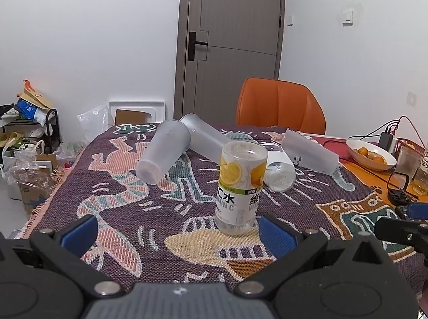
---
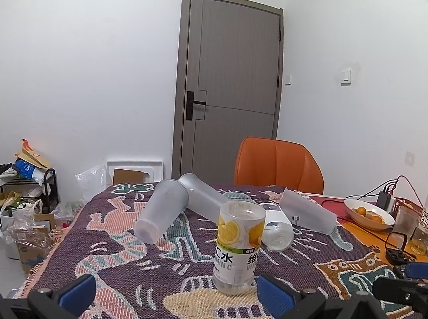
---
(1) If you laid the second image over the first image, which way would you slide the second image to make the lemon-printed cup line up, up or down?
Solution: up
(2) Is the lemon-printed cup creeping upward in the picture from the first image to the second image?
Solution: no
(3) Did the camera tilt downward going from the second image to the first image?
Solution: yes
